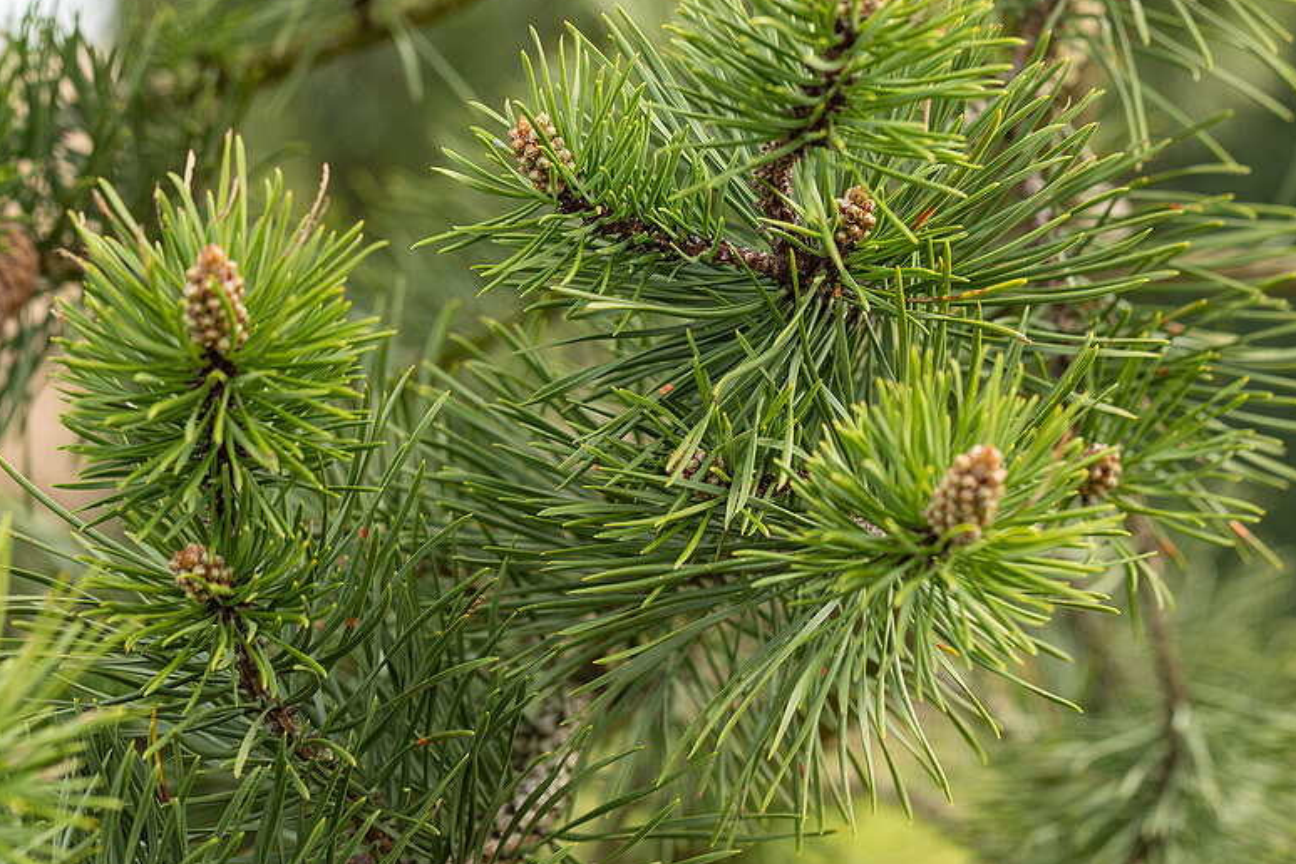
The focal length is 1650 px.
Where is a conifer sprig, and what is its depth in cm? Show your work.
Location: (213, 355)
Edges: (176, 528), (240, 144)
Apparent size = √((240 − 176)² + (528 − 144)²) = 389 px
Real size ≈ 7.3 cm
Depth = focal length × real size / apparent size = 1650 × 7.3 / 389 = 31.0 cm
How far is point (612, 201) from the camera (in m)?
0.319
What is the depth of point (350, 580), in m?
0.345
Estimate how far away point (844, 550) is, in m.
0.300
